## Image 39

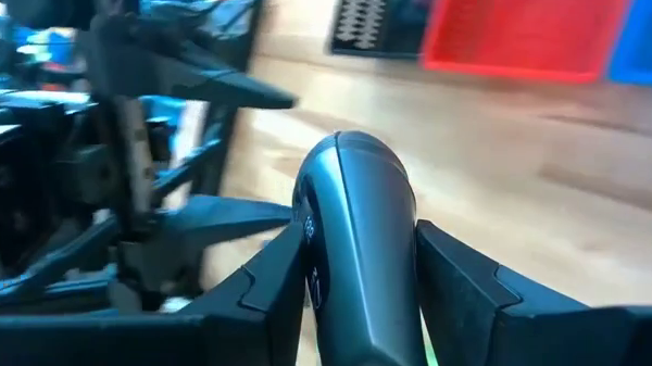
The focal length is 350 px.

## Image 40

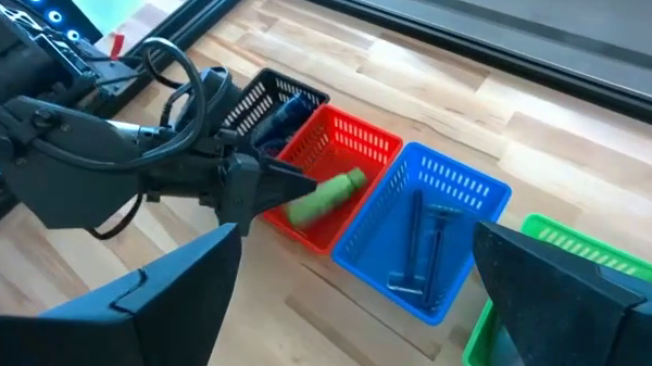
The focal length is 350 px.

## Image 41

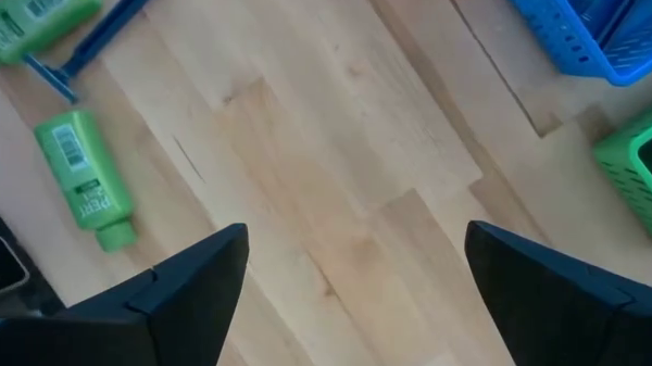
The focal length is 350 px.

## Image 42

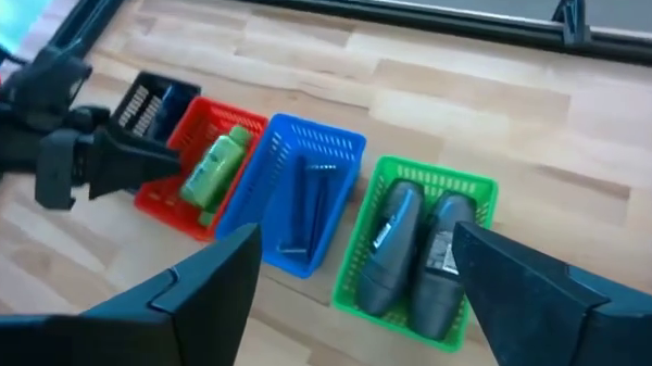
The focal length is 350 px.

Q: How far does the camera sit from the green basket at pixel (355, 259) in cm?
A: around 33.7 centimetres
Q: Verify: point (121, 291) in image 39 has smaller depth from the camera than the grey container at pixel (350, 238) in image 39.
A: no
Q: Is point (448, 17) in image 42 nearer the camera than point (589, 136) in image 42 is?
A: no
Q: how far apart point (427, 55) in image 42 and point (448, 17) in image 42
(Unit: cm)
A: around 5.3 centimetres
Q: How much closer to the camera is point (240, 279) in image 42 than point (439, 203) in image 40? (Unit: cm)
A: 30.9 centimetres
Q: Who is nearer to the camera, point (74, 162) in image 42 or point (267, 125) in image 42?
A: point (74, 162) in image 42
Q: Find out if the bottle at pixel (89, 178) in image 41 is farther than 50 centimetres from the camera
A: no
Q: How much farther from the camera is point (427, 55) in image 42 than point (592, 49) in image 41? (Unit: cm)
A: 26.7 centimetres
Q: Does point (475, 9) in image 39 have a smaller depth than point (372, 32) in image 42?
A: yes
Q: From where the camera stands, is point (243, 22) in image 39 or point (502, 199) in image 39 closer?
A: point (502, 199) in image 39
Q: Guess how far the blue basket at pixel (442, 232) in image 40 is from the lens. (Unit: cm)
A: around 37.8 centimetres
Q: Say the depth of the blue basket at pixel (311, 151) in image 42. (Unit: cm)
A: around 42.9 centimetres
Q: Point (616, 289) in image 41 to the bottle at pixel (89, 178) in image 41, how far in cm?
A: around 27.4 centimetres
